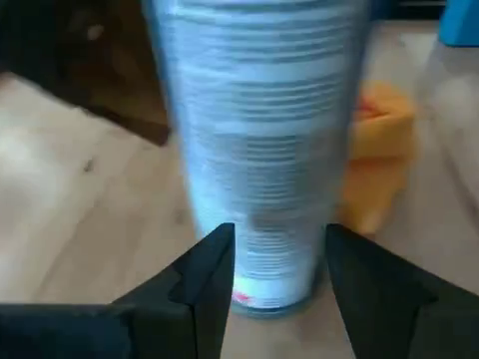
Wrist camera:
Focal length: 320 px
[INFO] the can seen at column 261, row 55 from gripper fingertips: 59mm
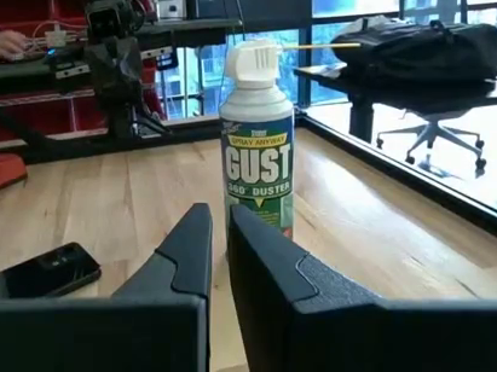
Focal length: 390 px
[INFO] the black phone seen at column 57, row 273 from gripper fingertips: 328mm
